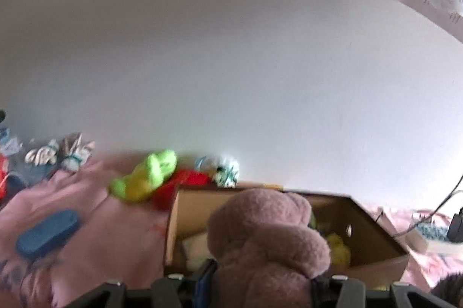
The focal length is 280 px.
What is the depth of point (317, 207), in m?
0.514
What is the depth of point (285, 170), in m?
0.751
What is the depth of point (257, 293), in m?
0.108
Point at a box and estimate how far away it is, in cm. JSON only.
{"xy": [369, 266], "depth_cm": 31.6}
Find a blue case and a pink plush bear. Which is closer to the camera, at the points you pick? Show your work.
Blue case: pixel (47, 235), depth ≈ 39.6 cm
Pink plush bear: pixel (266, 251), depth ≈ 12.3 cm
Compare the depths: 12.3 < 39.6
Closer: pink plush bear
